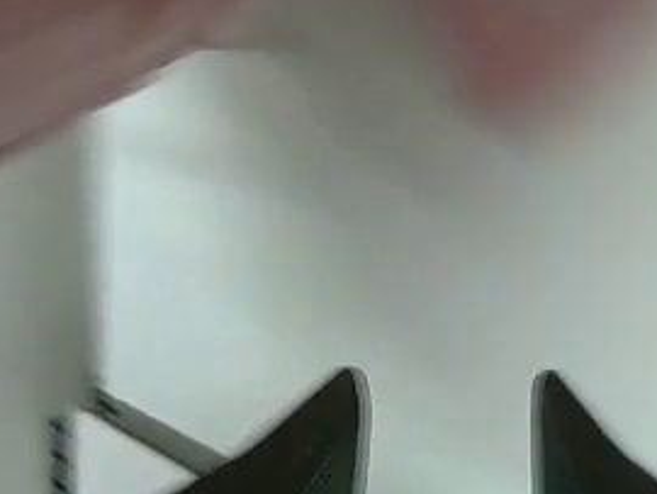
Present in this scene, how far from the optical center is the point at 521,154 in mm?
461

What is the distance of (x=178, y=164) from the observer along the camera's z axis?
70.5 cm

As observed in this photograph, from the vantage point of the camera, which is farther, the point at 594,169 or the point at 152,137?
the point at 152,137

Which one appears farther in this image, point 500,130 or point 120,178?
point 120,178

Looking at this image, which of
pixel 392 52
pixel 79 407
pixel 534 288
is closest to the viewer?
pixel 534 288

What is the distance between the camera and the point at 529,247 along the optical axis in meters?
0.466

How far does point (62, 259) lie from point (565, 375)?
0.553 meters

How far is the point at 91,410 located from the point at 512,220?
504mm

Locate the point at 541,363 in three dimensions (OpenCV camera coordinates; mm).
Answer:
(106, 59, 467)

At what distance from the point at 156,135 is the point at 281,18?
0.169m

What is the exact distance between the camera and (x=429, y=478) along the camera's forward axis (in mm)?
542

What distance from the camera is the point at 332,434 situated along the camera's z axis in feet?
0.374

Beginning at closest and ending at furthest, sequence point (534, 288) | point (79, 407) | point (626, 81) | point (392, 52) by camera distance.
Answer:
point (626, 81) < point (534, 288) < point (392, 52) < point (79, 407)

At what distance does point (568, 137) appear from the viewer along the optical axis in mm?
439

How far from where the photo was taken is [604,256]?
1.413ft

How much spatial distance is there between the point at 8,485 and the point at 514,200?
1.997 ft

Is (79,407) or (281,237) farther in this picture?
(79,407)

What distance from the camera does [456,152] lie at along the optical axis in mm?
497

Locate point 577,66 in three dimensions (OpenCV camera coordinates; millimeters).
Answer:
(113, -82, 425)

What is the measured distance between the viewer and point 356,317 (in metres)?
0.575

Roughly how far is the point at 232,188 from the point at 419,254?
179mm

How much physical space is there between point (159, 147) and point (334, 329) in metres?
0.218

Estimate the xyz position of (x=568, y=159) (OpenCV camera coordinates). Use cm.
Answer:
(11.3, -4.2, 44.1)
